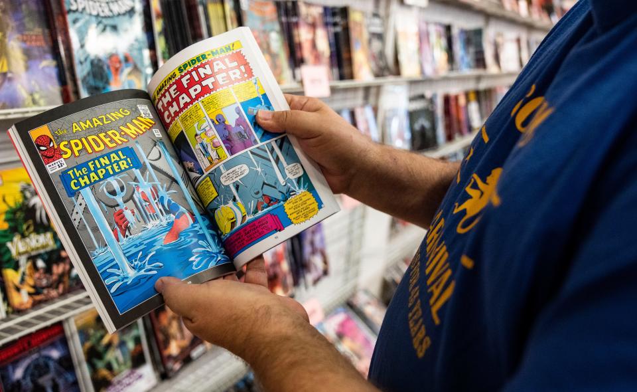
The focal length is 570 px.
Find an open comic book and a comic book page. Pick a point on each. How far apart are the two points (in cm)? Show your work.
Open comic book: pixel (171, 177), depth ≈ 68.8 cm
Comic book page: pixel (121, 201), depth ≈ 65.3 cm
Difference across the image ≈ 5.7 cm
Depth difference = 68.8 − 65.3 = 3.5 cm
Total distance = √(difference across the image² + depth difference²) = √(5.7² + 3.5²) = 6.7 cm
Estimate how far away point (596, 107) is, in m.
0.432
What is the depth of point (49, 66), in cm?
80.5
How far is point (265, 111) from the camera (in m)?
0.714
